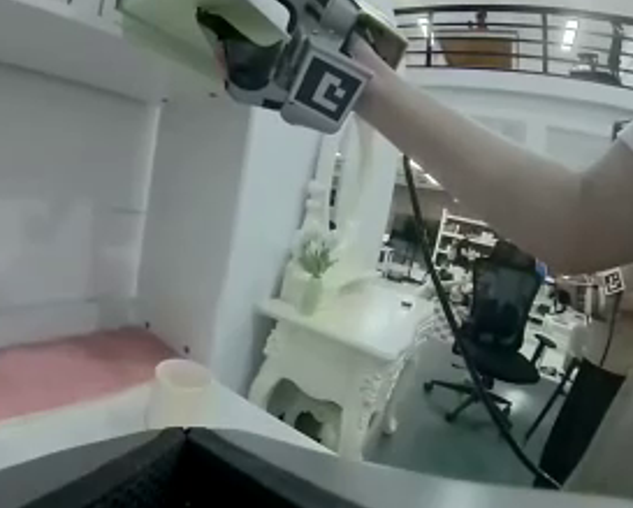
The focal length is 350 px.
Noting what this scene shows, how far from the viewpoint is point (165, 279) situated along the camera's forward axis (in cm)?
64.8

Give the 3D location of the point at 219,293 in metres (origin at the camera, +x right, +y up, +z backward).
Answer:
(-0.165, -0.069, -0.591)

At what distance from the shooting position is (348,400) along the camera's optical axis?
3.464 ft

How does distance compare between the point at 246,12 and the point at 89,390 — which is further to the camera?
the point at 89,390

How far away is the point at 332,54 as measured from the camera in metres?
0.257

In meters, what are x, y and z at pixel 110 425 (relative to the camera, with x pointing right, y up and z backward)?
(-0.261, -0.238, -0.383)

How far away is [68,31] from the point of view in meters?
0.285

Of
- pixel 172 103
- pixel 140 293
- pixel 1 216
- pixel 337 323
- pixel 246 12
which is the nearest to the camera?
pixel 246 12

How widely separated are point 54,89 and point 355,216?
1.437 metres

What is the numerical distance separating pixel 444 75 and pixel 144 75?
4167 millimetres

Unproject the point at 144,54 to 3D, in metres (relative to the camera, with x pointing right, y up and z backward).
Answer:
(-0.198, 0.258, -0.370)

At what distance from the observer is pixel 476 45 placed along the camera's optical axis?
3775 millimetres

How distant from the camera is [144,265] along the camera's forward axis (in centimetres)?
67.5

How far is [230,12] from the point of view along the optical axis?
12.02 inches

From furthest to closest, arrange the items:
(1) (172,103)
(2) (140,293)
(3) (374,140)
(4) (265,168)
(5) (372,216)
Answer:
(5) (372,216), (3) (374,140), (4) (265,168), (2) (140,293), (1) (172,103)

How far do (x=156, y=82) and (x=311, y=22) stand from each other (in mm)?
319

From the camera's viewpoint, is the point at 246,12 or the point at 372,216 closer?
the point at 246,12

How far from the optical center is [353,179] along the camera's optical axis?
5.638 ft

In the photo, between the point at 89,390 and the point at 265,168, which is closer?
the point at 89,390

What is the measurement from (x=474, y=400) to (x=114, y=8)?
9.156ft

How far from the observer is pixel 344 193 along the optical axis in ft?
5.548

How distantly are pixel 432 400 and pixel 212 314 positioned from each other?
94.19 inches

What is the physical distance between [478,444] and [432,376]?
856 millimetres
